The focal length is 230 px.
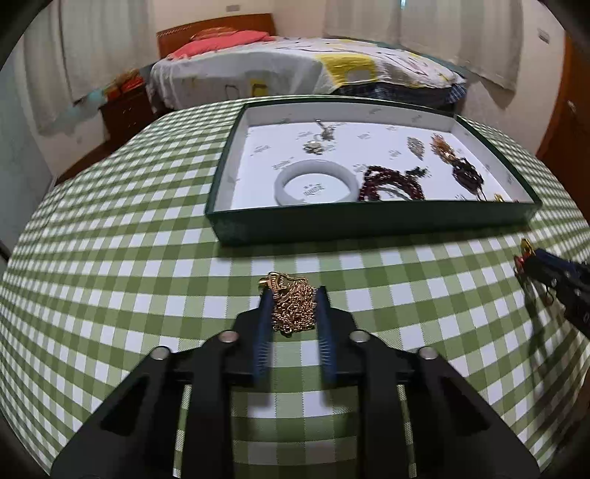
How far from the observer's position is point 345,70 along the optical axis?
441mm

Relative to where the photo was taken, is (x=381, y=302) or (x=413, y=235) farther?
(x=413, y=235)

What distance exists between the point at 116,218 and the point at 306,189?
0.646ft

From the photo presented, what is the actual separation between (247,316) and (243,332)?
1.1 cm

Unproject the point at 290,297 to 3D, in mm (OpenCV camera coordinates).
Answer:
(-3, 34, 127)

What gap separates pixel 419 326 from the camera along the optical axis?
0.374 ft

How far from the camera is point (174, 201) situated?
0.190m

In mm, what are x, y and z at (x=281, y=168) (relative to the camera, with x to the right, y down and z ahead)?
(-13, -66, 210)

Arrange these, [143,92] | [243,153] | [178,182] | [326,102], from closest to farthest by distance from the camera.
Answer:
1. [178,182]
2. [243,153]
3. [326,102]
4. [143,92]

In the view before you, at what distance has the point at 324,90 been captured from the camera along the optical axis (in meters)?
0.430

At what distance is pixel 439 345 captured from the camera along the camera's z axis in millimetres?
105

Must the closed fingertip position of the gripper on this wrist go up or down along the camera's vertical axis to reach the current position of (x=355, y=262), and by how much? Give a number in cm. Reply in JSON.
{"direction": "up", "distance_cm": 1.9}

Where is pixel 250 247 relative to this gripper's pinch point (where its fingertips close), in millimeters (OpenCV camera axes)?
(-30, -28, 24)

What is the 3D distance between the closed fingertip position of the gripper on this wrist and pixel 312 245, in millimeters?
39

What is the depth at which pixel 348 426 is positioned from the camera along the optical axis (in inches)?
3.25

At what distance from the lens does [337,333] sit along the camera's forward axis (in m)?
0.083

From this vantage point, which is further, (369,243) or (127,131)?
(127,131)

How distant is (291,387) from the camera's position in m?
0.098

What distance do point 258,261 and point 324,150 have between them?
148 millimetres

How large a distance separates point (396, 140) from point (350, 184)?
0.133m

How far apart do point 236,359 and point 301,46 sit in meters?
0.899

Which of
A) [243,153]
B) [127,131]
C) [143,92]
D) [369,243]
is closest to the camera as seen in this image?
[369,243]

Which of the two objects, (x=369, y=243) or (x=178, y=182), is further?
(x=178, y=182)

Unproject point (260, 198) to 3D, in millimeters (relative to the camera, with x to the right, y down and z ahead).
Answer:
(-28, -32, 185)

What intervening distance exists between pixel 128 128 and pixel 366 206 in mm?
2166

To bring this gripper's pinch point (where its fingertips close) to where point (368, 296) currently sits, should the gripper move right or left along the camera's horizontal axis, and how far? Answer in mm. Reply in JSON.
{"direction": "right", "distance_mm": 44}

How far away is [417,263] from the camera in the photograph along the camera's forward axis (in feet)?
0.465
